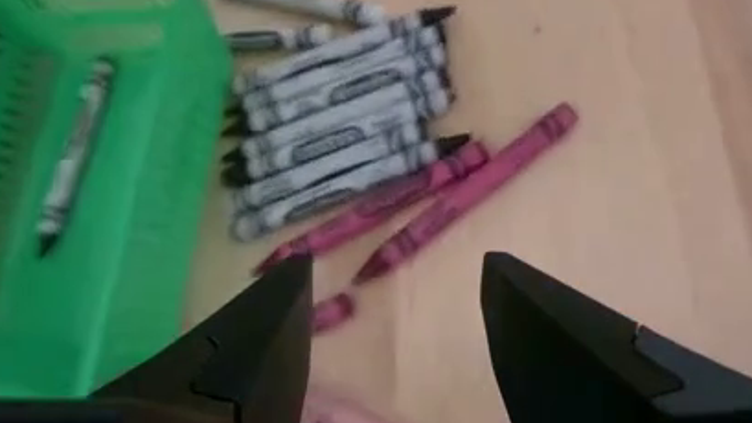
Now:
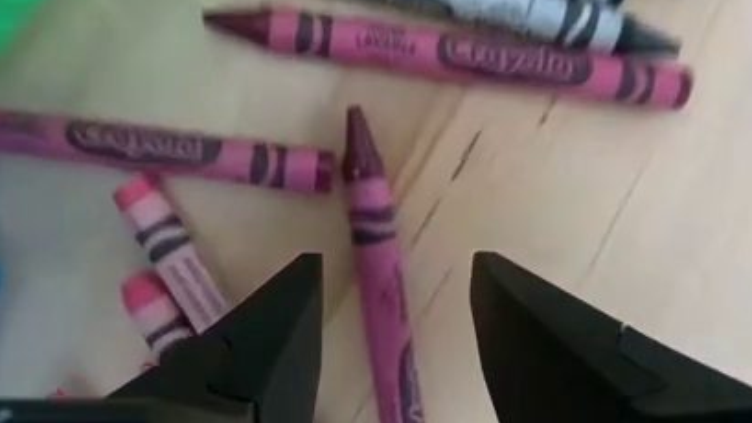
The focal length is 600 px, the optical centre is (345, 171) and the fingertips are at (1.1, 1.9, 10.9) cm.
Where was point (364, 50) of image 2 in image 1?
[327, 236]
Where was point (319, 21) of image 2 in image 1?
[300, 240]
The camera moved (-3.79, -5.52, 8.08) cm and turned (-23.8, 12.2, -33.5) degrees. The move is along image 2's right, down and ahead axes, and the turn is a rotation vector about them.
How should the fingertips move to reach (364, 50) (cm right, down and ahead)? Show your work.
Same point in image 1: (327, 236)
Lens distortion: small
Without the rotation = (327, 236) rotated by (23.8, -12.2, 33.5) degrees = (238, -70)
Disparity in x = 238 − 364 = -126 px
Pixels from centre = 238 − 345 = -107 px
Depth = (focal length × move right − pixels from centre × move ahead) / disparity = (600 × (-3.79) − (-107) × 8.08) / (-126) = (-2274 − (-864.56)) / (-126) = -1409.44 / (-126) = 11.2 cm
Right of the camera = (x − centre x) × depth / focal length = (364 − 345) × 11.2 / 600 = 0.4 cm
Down from the camera = (y − centre y) × depth / focal length = (50 − 171) × 11.2 / 600 = -2.3 cm
Offset = (right, down, depth) − fingertips = (0.4, -2.3, 11.2) − (1.1, 1.9, 10.9) = (-0.7, -4.2, 0.3) cm
Would the fingertips close on that exact spot? no
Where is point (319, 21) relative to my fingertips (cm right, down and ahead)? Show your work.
Same point in image 1: (300, 240)
Lens distortion: small
Without the rotation = (300, 240) rotated by (23.8, -12.2, 33.5) degrees = (210, -84)
Disparity in x = 210 − 319 = -109 px
Pixels from centre = 210 − 345 = -135 px
Depth = (focal length × move right − pixels from centre × move ahead) / disparity = (600 × (-3.79) − (-135) × 8.08) / (-109) = (-2274 − (-1090.8)) / (-109) = -1183.2 / (-109) = 10.9 cm
Right of the camera = (x − centre x) × depth / focal length = (319 − 345) × 10.9 / 600 = -0.5 cm
Down from the camera = (y − centre y) × depth / focal length = (21 − 171) × 10.9 / 600 = -2.7 cm
Offset = (right, down, depth) − fingertips = (-0.5, -2.7, 10.9) − (1.1, 1.9, 10.9) = (-1.6, -4.6, 0.0) cm
Would the fingertips close on that exact spot? no
